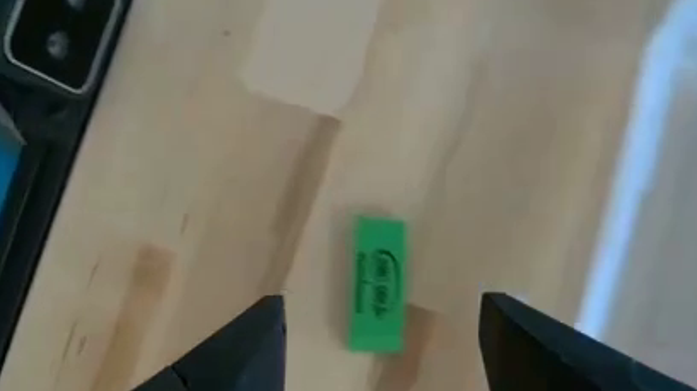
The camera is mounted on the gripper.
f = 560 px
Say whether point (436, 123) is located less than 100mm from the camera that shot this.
no

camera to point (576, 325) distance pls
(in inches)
about 7.8in

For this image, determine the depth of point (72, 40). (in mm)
about 181mm

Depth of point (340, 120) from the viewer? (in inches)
about 8.2in

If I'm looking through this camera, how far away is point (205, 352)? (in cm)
about 7.7cm

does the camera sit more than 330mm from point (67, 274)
no

